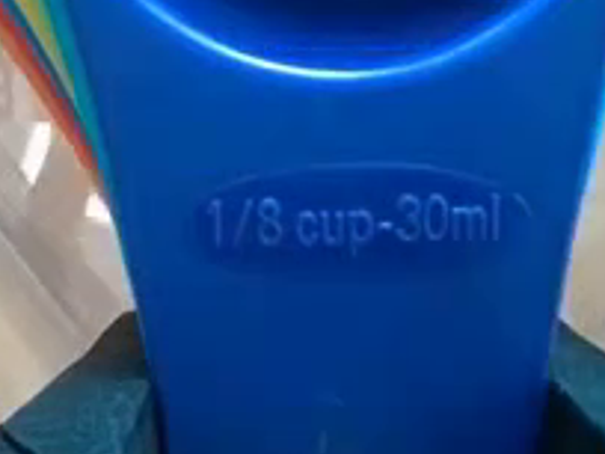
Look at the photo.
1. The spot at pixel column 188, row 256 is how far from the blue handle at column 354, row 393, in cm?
Approximately 1.9 cm
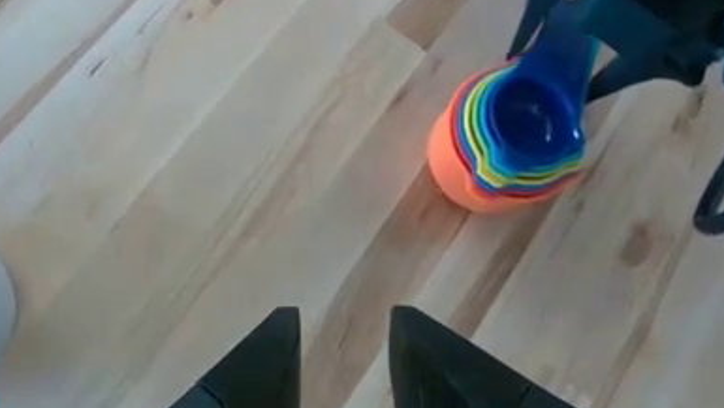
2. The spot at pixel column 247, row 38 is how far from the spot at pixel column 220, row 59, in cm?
Approximately 2.4 cm
